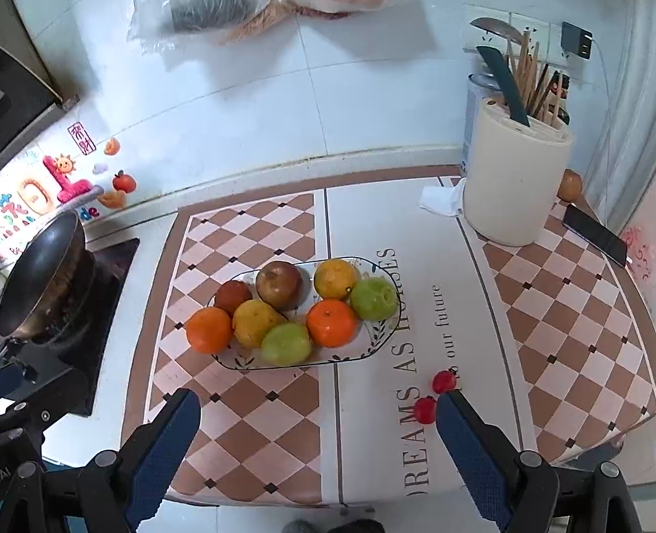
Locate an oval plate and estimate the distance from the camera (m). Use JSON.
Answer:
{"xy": [372, 348], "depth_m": 0.374}

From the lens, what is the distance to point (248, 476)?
1.041ft

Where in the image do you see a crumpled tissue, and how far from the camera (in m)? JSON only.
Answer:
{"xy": [442, 200], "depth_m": 0.536}

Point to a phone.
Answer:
(596, 235)

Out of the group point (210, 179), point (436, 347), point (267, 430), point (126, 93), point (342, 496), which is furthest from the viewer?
point (210, 179)

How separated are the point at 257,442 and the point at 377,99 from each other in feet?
1.885

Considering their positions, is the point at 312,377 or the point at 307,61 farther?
the point at 307,61

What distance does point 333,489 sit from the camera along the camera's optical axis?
11.73 inches

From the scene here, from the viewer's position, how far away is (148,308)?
50.4cm

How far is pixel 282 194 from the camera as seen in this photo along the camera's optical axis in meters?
0.625

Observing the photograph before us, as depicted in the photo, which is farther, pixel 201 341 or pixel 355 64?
pixel 355 64

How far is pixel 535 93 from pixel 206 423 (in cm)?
64.7

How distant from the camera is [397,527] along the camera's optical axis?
0.785 m

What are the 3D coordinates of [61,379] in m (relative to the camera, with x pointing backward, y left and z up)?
(-0.107, 0.131, -0.051)

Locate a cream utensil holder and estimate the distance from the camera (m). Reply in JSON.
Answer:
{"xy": [514, 176], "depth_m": 0.373}

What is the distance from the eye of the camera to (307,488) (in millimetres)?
302

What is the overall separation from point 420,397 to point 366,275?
7.33 inches

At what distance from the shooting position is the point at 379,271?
1.452 ft

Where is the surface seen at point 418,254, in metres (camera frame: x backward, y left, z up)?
(-0.483, -0.141, 0.021)

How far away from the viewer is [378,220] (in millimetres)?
542

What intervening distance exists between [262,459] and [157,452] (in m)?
0.318
